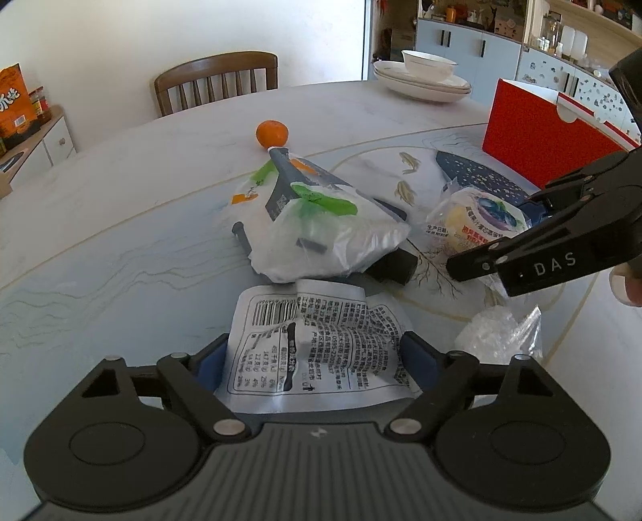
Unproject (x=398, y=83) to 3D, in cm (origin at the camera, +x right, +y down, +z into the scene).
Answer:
(14.5, -33.4, 46.2)

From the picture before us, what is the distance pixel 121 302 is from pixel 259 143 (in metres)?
0.247

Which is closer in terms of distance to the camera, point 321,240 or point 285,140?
point 321,240

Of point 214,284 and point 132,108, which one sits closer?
point 214,284

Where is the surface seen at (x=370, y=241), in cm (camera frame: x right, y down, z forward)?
(2.5, -1.2, 14.5)

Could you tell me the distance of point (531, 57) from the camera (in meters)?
1.243

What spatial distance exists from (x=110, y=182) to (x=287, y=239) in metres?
0.305

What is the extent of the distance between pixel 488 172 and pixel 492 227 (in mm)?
189

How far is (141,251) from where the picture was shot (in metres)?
0.215

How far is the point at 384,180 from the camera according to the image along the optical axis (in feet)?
0.922

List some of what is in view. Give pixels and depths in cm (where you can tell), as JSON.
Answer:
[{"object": "wooden chair", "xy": [215, 65], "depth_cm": 85.3}, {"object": "silver printed snack packet", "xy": [313, 341], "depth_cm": 12.2}, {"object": "crumpled clear bag", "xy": [498, 333]}]

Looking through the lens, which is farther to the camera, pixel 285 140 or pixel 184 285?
pixel 285 140

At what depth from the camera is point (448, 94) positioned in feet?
1.450

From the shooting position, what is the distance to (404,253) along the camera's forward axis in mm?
181

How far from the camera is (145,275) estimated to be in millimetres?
198

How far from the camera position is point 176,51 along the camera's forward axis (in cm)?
78.4

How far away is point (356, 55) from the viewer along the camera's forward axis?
115.3 cm

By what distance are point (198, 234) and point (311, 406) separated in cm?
17.0
